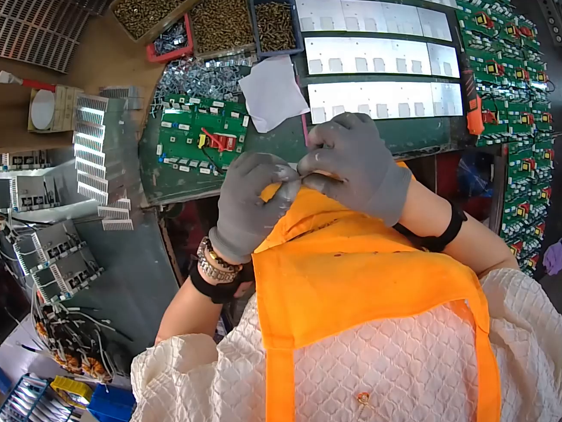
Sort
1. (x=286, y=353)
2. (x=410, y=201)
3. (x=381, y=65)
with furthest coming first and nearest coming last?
1. (x=381, y=65)
2. (x=410, y=201)
3. (x=286, y=353)

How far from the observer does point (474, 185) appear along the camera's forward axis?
3.153 ft

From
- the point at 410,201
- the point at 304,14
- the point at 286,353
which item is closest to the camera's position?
the point at 286,353

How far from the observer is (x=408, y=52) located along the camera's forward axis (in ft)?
1.62

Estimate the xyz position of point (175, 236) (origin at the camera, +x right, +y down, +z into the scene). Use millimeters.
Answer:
(-413, 104, 983)

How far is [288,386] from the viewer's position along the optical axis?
164 millimetres

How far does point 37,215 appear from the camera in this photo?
1.819 ft

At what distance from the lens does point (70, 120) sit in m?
0.44

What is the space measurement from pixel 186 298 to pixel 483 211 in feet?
4.79

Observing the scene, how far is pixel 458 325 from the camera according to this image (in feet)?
0.56

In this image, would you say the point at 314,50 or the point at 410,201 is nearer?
the point at 410,201

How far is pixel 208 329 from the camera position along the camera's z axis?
0.35 m

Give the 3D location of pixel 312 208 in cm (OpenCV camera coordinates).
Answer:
(5.3, -0.4, 44.6)

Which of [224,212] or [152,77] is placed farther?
[152,77]

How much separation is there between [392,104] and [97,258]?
873mm

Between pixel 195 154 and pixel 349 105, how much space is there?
0.35 m

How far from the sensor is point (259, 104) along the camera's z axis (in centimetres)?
50.7

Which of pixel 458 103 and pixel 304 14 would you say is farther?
pixel 458 103

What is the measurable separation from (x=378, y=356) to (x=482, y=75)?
813 mm

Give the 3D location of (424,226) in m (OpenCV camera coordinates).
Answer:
(0.174, 0.023, 0.290)

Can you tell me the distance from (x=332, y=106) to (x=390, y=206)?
32.8 centimetres

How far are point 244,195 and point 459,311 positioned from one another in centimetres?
24.4

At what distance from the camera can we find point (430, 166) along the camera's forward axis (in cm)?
125.7
